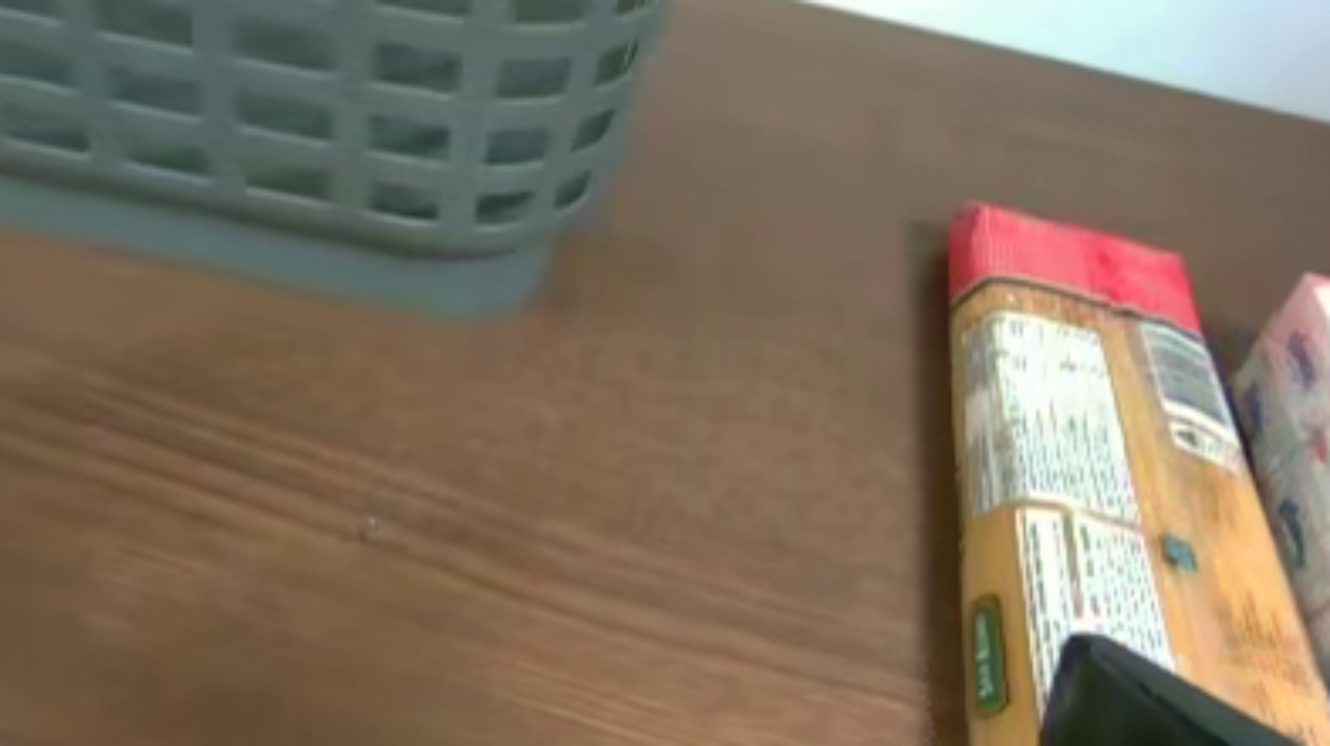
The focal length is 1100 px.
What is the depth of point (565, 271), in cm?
38.8
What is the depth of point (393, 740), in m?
0.249
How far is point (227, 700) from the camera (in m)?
0.251
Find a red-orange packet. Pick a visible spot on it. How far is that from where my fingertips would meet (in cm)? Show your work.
Where the fingertips would meet: pixel (504, 688), depth ≈ 9.5 cm
Red-orange packet: pixel (1095, 524), depth ≈ 28.5 cm
Ahead = object depth − fingertip depth = 28.5 − 9.5 = 19.0 cm
Right of the fingertips ≈ 15.4 cm
Down from the fingertips ≈ 2.8 cm
Total distance = √(ahead² + right² + down²) = √(19.0² + 15.4² + 2.8²) = 24.6 cm
